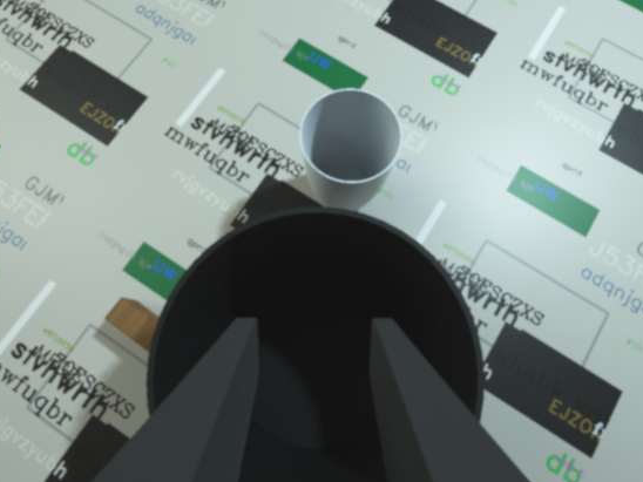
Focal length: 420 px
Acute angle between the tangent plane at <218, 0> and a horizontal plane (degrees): 0 degrees
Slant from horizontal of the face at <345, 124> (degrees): 86 degrees
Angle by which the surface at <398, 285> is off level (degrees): 83 degrees
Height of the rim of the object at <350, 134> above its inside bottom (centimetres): 11.4 centimetres
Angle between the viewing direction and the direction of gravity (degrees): 13 degrees
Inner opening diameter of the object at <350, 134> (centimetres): 7.2 centimetres
